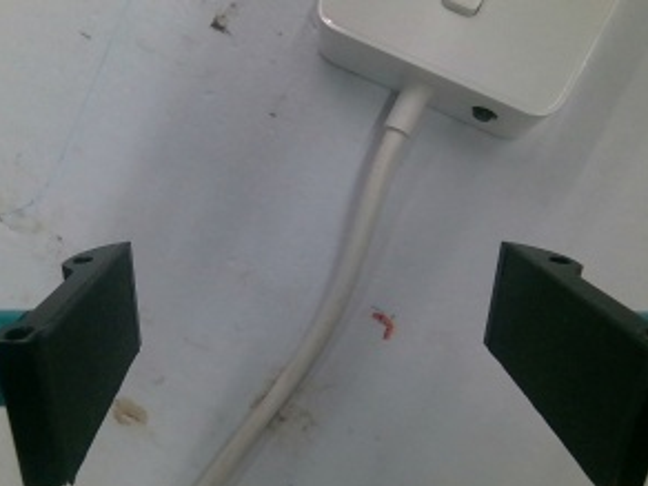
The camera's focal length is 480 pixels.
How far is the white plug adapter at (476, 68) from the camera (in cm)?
15.6
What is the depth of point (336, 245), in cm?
18.7
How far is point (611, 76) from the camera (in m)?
0.172
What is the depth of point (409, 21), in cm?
15.3
